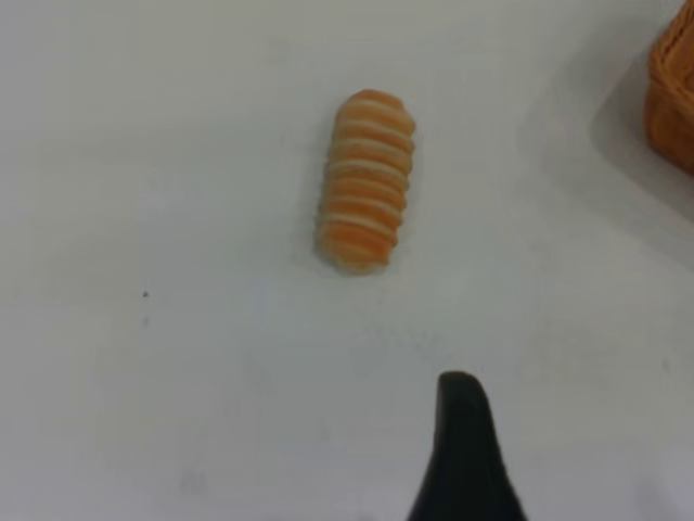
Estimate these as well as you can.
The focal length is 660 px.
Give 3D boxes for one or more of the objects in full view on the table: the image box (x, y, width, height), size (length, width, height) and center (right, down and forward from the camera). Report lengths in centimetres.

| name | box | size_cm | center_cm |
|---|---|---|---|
| brown bread roll | [317, 90, 98, 184] | [14.5, 6.1, 3.8] | [1.5, -5.8, 50.0] |

